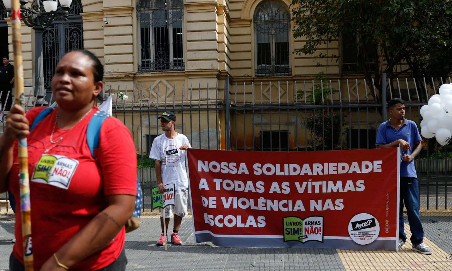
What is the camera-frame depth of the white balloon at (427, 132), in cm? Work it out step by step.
Edge pixels: (422, 126), (431, 138)
Physical span across the view ~ 24.2 cm
Span in the image = sqrt((431 - 422)**2 + (138 - 126)**2) = 15 px
Focal length ~ 480 px
Depth = focal length * physical span / span in the image = 480 * 24.2 / 15 = 774.4 cm
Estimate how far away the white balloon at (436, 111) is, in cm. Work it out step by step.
Edge pixels: (428, 111), (444, 111)
Physical span across the view ~ 25.1 cm
Span in the image = 444 - 428 = 16 px
Depth = focal length * physical span / span in the image = 480 * 25.1 / 16 = 753.0 cm
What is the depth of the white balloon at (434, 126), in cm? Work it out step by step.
Edge pixels: (433, 118), (433, 133)
Physical span across the view ~ 23.7 cm
Span in the image = 133 - 118 = 15 px
Depth = focal length * physical span / span in the image = 480 * 23.7 / 15 = 758.4 cm
